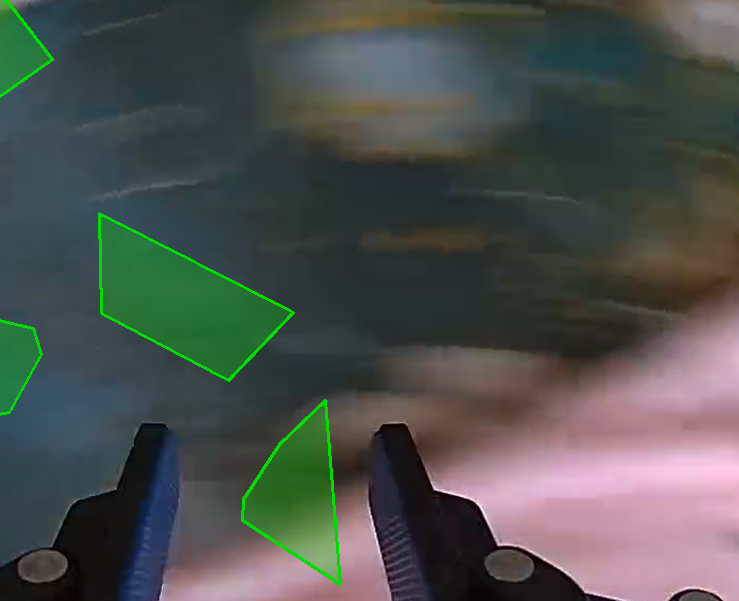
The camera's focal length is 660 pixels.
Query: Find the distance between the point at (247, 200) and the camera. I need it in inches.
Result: It's about 10.6 in away.
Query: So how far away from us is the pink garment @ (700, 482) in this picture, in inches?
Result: About 9.9 in from the camera.
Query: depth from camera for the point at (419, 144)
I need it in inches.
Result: That's 10.5 in.
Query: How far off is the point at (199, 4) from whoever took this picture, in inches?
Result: It's about 10.7 in away.
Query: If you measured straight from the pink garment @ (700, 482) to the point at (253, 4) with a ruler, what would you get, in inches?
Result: About 11.3 in.
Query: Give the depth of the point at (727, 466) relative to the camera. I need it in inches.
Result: That's 9.9 in.
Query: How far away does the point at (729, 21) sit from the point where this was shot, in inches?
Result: 10.2 in from the camera.
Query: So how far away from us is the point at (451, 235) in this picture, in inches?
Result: It's roughly 10.4 in from the lens.
